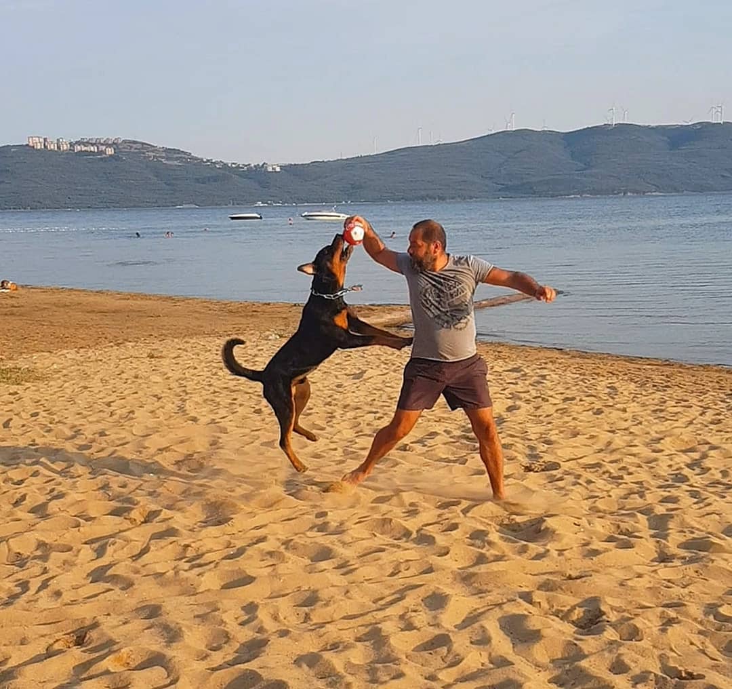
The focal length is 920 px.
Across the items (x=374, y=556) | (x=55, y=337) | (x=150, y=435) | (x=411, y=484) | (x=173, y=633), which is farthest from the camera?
(x=55, y=337)

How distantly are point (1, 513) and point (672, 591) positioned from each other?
4021 millimetres

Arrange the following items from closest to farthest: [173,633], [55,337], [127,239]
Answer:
[173,633] < [55,337] < [127,239]

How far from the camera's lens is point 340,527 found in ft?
17.5

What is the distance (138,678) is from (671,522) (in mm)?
3267

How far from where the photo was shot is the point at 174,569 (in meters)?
4.75

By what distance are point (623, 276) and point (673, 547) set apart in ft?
79.1

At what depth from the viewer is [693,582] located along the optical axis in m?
4.47

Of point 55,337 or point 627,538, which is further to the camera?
point 55,337

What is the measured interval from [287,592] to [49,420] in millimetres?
4830

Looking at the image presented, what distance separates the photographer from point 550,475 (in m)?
6.51

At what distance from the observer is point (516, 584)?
444 cm

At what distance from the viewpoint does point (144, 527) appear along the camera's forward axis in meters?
5.41

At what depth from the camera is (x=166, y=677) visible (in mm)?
3561

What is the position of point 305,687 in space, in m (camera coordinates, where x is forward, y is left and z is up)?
(3.44, 0.23, -1.28)

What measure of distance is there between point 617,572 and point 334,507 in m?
1.84

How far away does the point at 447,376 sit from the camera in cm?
539

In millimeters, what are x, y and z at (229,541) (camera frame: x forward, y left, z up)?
(5148, 765, -1103)

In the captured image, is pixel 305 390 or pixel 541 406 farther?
pixel 541 406

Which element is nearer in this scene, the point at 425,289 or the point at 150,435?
the point at 425,289

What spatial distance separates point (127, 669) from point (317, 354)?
102 inches

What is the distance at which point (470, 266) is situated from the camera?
17.6ft

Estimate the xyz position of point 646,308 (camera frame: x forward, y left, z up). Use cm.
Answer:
(2059, -628, 81)
